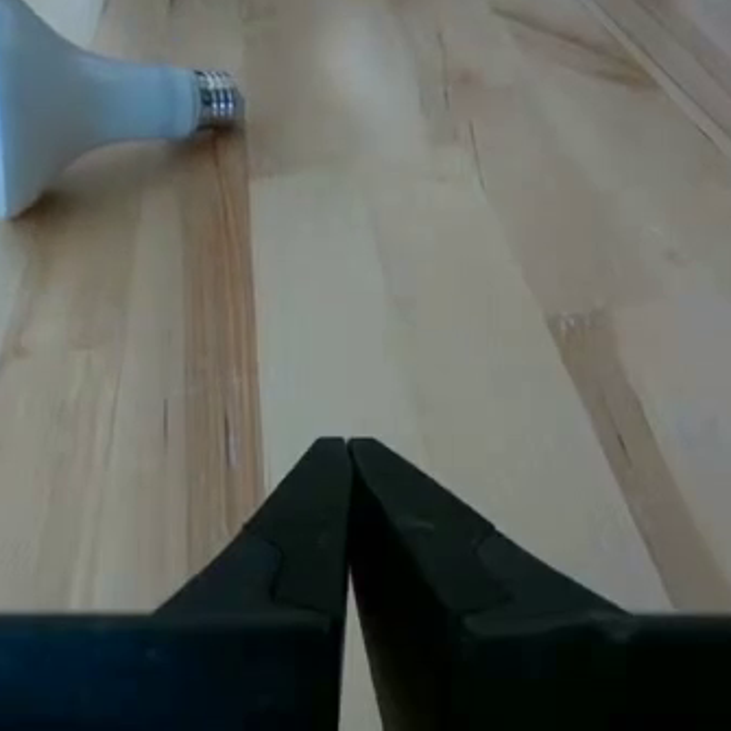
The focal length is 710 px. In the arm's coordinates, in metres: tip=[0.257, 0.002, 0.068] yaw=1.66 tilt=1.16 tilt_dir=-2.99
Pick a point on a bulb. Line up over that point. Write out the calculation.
Bulb: pixel (46, 99)
Spot straight below the gripper: (379, 667)
Offset right in the picture: about -0.102 m
Offset up in the picture: about 0.190 m
Picture right, in the arm's axes = (cos(yaw), sin(yaw)) = (cos(1.66), sin(1.66)) = (-0.089, 0.996)
Picture up, in the arm's axes = (-sin(yaw), cos(yaw)) = (-0.996, -0.089)
Move = offset right * picture right + offset up * picture up = -0.102 * (-0.089, 0.996) + 0.190 * (-0.996, -0.089) = (-0.180, -0.119) m
Goal = tip + move = (0.257, 0.002) + (-0.180, -0.119) = (0.077, -0.117) m
Distance to move = sqrt((-0.180)^2 + (-0.119)^2) = 0.216 m
Lined up already (within 0.02 m)? 0.216 >= 0.02, so no
